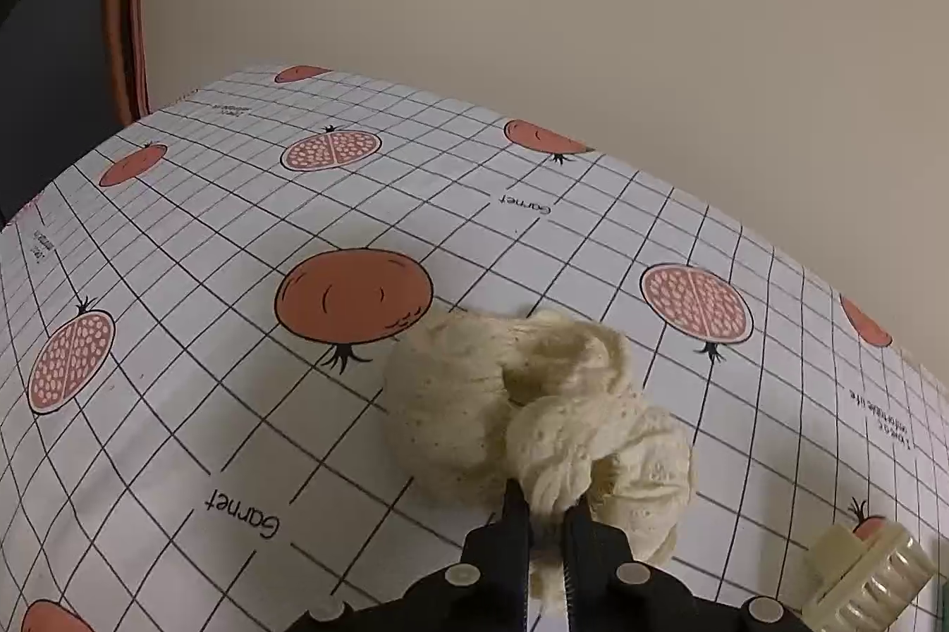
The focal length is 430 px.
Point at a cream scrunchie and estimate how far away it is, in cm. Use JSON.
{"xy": [488, 400], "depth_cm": 12.0}
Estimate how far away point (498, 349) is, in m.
0.13
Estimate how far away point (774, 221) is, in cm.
30.1
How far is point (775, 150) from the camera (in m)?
0.27
